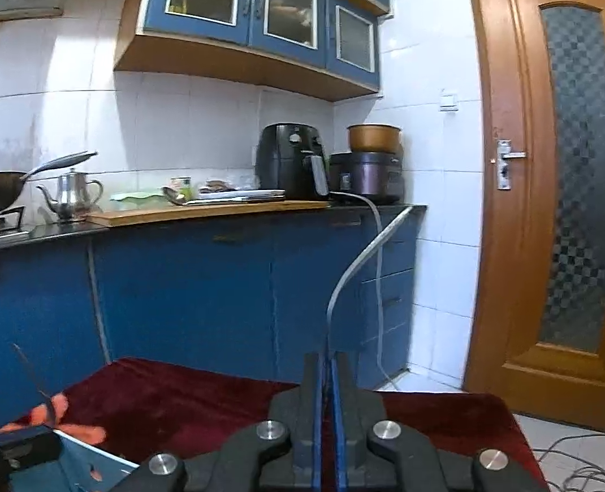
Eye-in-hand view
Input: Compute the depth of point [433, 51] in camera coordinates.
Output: roughly 124.5 centimeters
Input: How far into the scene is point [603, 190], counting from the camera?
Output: roughly 82.1 centimeters
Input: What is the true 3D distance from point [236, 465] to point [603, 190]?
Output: roughly 128.6 centimeters
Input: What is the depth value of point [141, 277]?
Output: roughly 67.9 centimeters
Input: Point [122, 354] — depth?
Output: roughly 65.8 centimeters
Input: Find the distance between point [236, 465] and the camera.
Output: roughly 6.3 centimeters
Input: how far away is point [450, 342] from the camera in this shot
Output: roughly 136.5 centimeters
